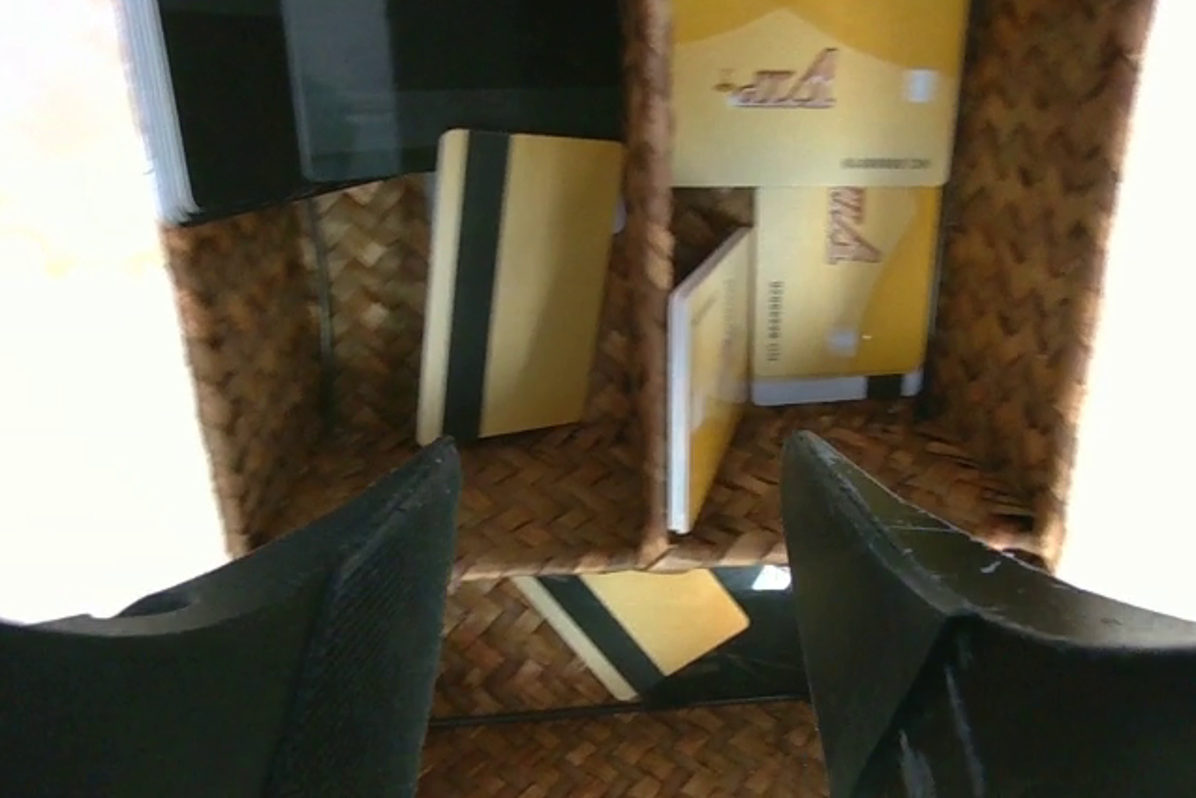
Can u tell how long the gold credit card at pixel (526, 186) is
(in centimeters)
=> It measures roughly 8.7 cm.
